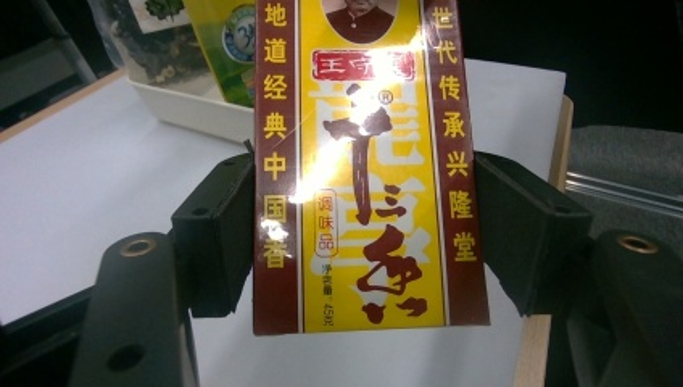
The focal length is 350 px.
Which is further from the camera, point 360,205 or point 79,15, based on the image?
point 79,15

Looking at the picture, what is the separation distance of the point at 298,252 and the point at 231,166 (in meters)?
0.03

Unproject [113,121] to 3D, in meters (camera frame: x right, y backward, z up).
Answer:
(-0.248, -0.378, 0.079)

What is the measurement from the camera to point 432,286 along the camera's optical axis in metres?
0.08

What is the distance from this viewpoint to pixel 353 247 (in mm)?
79

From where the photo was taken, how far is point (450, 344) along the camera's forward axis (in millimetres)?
182

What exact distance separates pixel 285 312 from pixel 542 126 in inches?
11.98

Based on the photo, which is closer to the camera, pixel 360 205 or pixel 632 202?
pixel 360 205

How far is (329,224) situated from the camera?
79 millimetres

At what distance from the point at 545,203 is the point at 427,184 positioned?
1.02 inches

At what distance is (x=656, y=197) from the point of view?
111.6 centimetres

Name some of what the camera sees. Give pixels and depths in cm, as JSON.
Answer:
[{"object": "yellow-and-maroon seasoning box", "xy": [366, 162], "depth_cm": 8.2}]

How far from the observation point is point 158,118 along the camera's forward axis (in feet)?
1.17

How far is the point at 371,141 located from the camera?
3.29 inches

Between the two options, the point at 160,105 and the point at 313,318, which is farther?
the point at 160,105

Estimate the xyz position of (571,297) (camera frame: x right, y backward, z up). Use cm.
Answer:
(4.3, -6.6, -2.0)

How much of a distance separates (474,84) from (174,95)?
0.29m

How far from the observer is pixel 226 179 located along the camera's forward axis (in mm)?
76
